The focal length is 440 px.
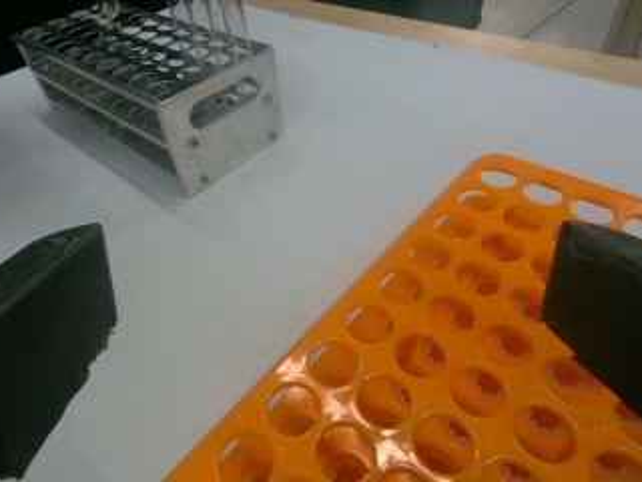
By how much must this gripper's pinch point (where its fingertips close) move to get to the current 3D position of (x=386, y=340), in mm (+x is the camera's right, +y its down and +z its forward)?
(22, 31, 53)

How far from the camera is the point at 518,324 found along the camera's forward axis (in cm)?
16.7

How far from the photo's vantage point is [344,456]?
0.14 metres

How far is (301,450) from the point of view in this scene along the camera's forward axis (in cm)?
14.0

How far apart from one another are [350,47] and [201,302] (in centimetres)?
34.7

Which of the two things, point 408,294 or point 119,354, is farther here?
point 119,354

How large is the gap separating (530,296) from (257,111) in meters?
0.23

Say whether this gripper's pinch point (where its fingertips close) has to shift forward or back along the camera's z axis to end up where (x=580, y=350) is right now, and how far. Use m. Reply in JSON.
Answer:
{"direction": "back", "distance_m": 0.031}

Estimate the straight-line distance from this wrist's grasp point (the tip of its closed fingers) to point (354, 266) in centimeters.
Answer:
14.6

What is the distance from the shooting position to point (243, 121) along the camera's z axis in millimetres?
320

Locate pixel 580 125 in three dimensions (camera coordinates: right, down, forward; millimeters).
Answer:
(196, -87, 339)

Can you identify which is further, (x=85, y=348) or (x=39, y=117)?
(x=39, y=117)

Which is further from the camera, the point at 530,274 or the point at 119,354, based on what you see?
the point at 119,354

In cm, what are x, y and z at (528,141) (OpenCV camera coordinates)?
(15.3, -7.4, 33.0)

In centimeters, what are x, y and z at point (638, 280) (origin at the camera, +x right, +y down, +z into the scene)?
(4.9, 0.6, 6.9)

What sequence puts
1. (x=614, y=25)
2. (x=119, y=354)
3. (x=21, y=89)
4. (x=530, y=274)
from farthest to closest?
1. (x=614, y=25)
2. (x=21, y=89)
3. (x=119, y=354)
4. (x=530, y=274)

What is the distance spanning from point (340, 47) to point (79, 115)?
0.27 metres

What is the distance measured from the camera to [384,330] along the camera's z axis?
0.18 meters

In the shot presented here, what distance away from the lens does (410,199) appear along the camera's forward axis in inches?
11.58

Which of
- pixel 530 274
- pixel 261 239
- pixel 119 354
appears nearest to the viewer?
pixel 530 274

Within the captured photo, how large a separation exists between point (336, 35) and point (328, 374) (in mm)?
441

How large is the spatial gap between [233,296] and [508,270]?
143mm

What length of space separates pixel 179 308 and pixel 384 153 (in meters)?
0.19

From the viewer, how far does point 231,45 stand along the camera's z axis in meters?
0.31

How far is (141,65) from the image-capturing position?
0.30m

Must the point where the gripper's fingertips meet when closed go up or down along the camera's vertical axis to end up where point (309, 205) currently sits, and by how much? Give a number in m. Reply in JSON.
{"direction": "up", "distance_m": 0.030}

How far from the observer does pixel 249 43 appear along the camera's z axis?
1.016ft
